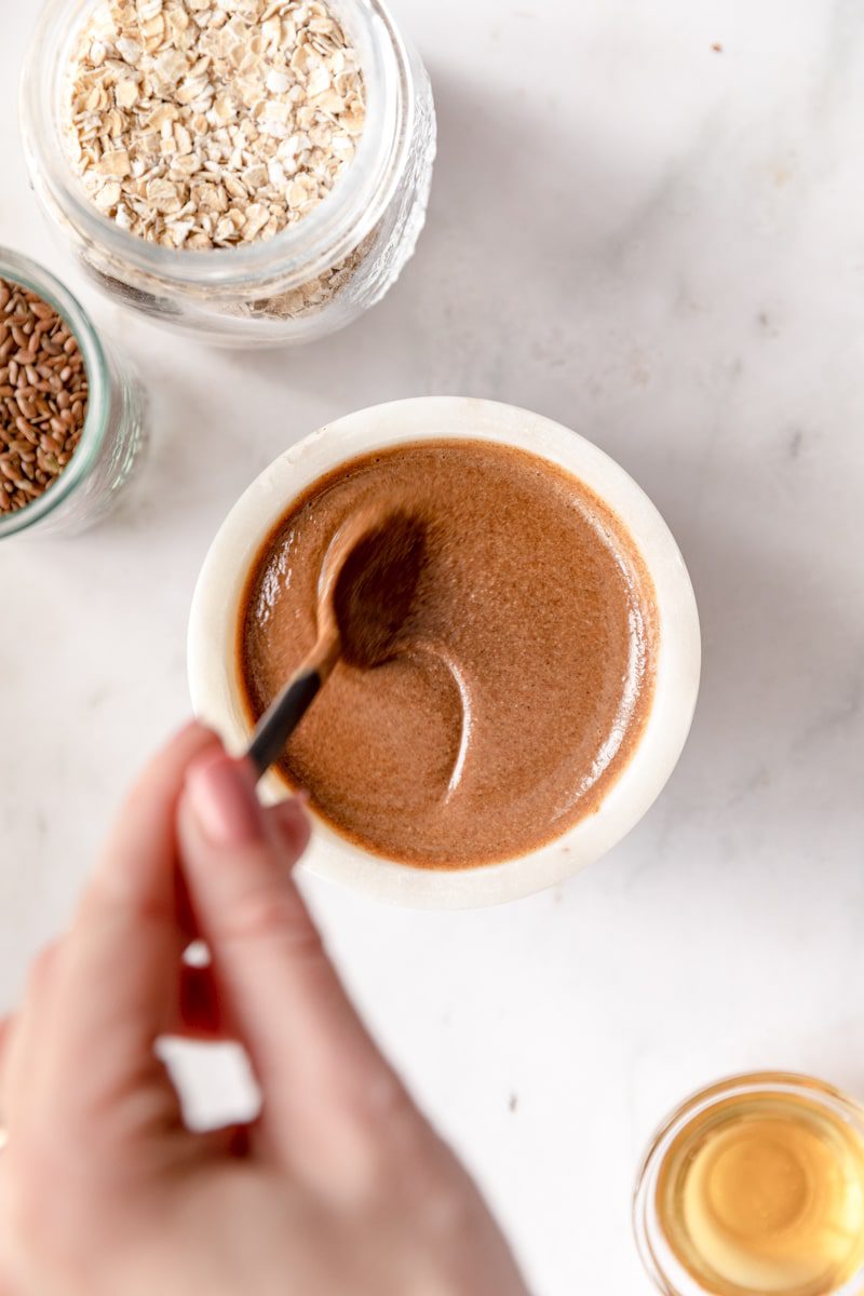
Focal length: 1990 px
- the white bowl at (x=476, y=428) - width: 100 millimeters
